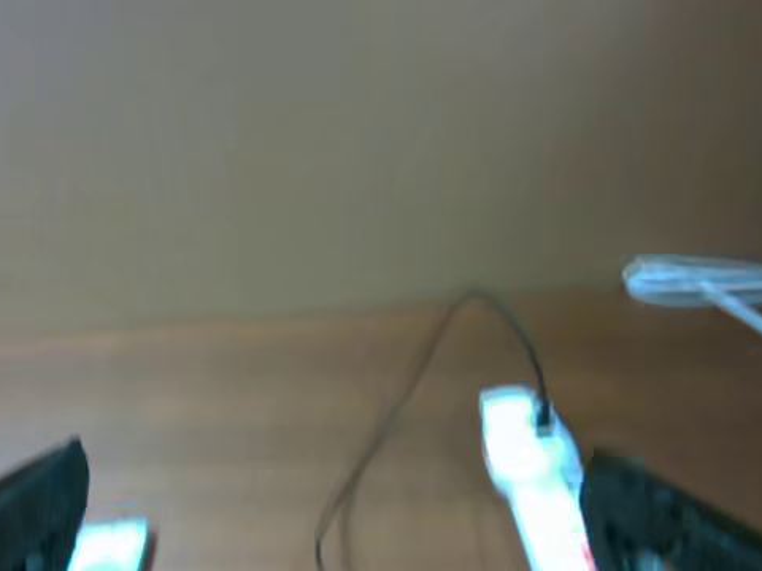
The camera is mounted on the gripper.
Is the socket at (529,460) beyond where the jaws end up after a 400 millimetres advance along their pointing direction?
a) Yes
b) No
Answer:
b
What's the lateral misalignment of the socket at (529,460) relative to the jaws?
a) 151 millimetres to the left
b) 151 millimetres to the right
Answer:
b
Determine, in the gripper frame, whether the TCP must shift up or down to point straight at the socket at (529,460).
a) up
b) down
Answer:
b
